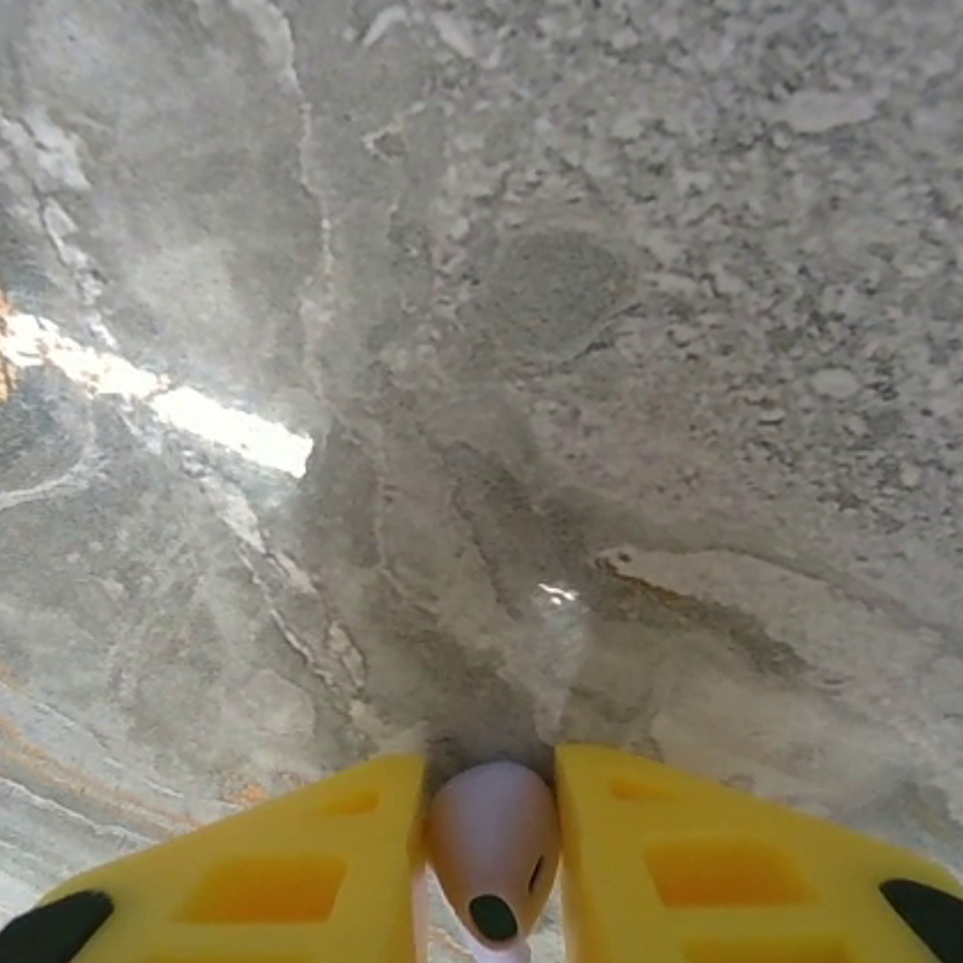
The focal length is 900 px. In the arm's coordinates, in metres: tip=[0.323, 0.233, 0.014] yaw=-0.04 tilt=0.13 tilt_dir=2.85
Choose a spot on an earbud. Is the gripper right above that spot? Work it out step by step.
Earbud: pixel (492, 817)
Spot straight below the gripper: (494, 788)
Error right in the picture ≈ 0.001 m
Error up in the picture ≈ 0.003 m
Picture right, in the arm's axes = (cos(yaw), sin(yaw)) = (cos(-0.04), sin(-0.04)) = (0.999, -0.040)
Picture up, in the arm's axes = (-sin(yaw), cos(yaw)) = (0.040, 0.999)
Move = error right * picture right + error up * picture up = 0.001 * (0.999, -0.040) + 0.003 * (0.040, 0.999) = (0.001, 0.003) m
Goal = tip + move = (0.323, 0.233) + (0.001, 0.003) = (0.324, 0.236) m
Length of the move = sqrt(0.001^2 + 0.003^2) = 0.003 m
Lined up (within 0.02 m)? 0.003 < 0.02, so yes
